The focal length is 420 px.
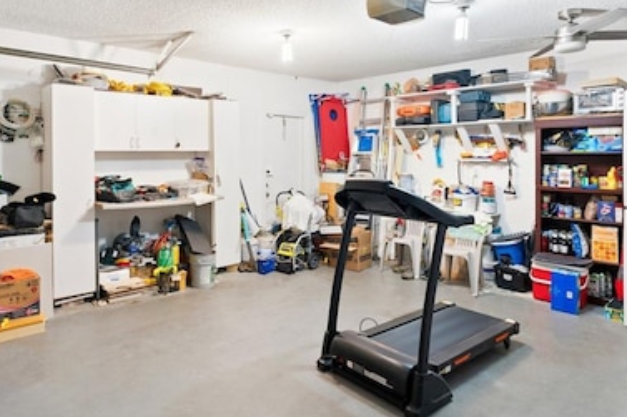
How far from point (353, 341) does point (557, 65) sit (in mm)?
4040

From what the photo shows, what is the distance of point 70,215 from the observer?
376cm

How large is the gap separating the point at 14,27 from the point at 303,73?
387cm

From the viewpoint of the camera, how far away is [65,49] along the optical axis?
12.7 feet

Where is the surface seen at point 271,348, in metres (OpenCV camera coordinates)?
(-0.35, 1.02, 3.33)

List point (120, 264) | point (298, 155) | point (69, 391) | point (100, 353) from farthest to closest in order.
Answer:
point (298, 155) → point (120, 264) → point (100, 353) → point (69, 391)

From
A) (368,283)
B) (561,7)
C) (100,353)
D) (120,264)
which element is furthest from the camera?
(368,283)

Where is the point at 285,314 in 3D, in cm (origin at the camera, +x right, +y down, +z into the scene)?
(-30, 93, 399)

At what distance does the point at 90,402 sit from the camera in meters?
2.47

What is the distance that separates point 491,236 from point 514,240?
23cm

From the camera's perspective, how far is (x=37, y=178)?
12.6 feet

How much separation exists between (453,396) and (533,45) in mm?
3898

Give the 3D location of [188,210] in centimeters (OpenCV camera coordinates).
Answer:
(-159, 0, 512)

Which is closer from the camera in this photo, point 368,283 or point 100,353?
point 100,353

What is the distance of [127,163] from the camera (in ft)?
14.9

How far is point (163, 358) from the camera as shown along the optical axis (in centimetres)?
305

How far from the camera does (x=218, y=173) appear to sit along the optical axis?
493 cm

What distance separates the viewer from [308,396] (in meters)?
2.75

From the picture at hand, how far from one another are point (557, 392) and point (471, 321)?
2.44 feet

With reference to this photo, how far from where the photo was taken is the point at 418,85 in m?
5.73

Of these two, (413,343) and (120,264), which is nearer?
(413,343)

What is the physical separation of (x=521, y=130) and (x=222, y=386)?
14.5ft

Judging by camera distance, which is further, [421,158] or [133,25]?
[421,158]
